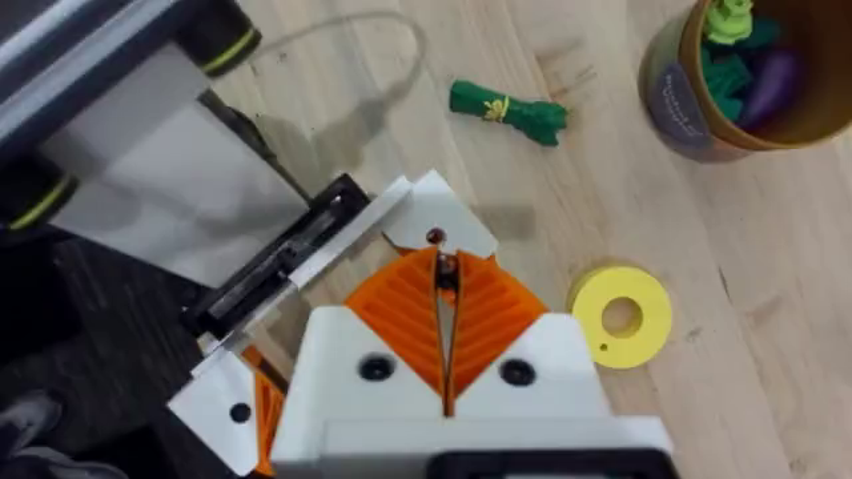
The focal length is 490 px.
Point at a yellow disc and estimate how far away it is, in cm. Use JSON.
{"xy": [622, 347], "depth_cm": 42.0}
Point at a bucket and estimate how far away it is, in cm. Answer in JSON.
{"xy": [694, 125], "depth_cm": 36.5}
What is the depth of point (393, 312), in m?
0.154
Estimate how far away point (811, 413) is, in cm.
45.1
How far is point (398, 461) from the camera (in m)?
0.095
